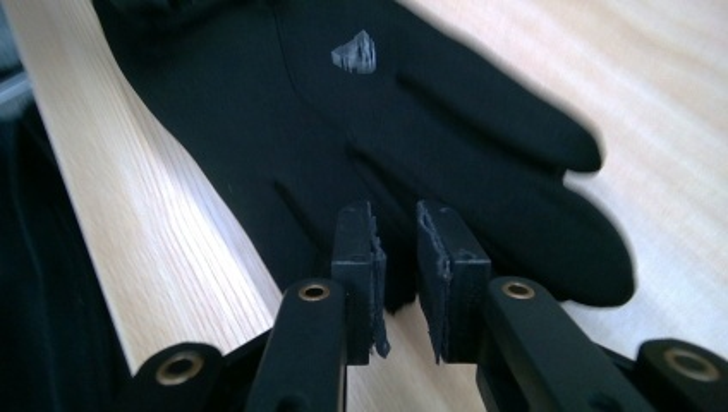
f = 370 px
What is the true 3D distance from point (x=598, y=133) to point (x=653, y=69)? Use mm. 37 mm
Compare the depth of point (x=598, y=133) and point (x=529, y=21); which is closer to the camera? point (x=598, y=133)
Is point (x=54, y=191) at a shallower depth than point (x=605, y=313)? no
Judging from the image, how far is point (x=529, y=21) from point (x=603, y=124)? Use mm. 56 mm
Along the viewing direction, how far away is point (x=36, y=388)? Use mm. 151 mm
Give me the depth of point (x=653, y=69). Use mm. 144 mm
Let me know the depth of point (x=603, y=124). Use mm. 138 mm
